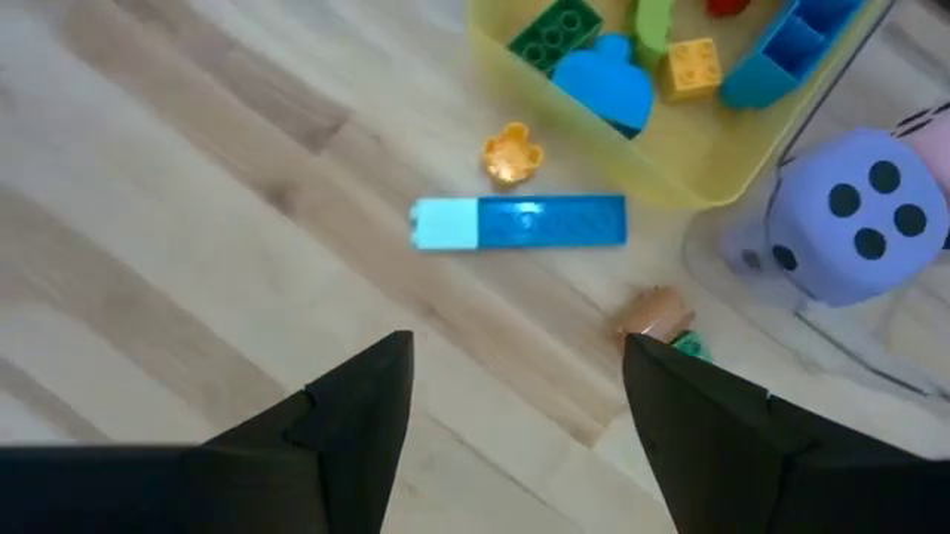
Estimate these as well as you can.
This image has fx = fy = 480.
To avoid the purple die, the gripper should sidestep left.
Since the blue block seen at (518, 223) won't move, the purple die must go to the left in the image to meet it.
